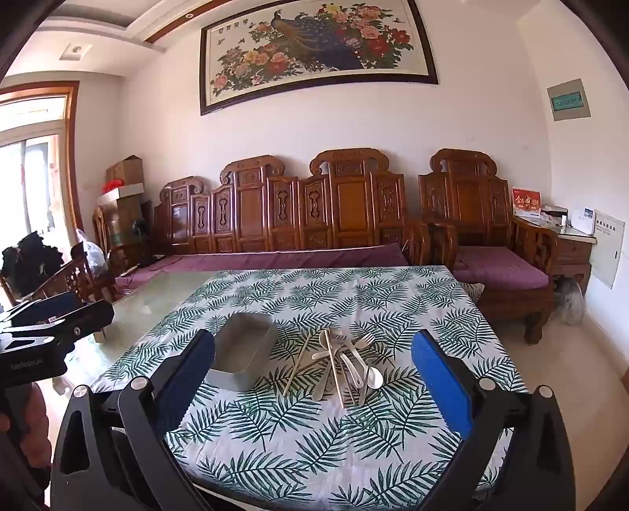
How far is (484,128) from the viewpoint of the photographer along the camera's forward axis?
3.861ft

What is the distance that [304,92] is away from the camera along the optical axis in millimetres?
1376

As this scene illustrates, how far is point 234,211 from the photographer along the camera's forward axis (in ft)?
5.552

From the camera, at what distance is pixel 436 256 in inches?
40.28

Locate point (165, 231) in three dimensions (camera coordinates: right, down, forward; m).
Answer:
(-1.320, -0.305, 1.869)

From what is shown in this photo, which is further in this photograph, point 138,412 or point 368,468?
point 368,468

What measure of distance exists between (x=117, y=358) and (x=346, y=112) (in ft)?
5.741

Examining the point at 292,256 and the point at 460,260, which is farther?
the point at 292,256

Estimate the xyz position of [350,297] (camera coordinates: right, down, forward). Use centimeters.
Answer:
(11.3, 9.8, 72.2)

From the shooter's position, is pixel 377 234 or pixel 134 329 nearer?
pixel 134 329

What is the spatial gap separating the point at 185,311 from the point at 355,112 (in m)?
1.517

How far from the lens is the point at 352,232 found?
152.7 centimetres

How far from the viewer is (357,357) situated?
461 mm

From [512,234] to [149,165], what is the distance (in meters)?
3.058

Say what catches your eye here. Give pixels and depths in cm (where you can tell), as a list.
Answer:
- leaf-print tablecloth [315, 429]: 32.3 cm
- empty grey metal box [243, 354]: 51.2 cm
- glass-topped table [157, 299]

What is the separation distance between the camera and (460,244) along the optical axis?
4.502ft

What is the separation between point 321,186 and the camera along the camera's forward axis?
1536mm

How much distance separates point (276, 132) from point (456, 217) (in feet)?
4.445
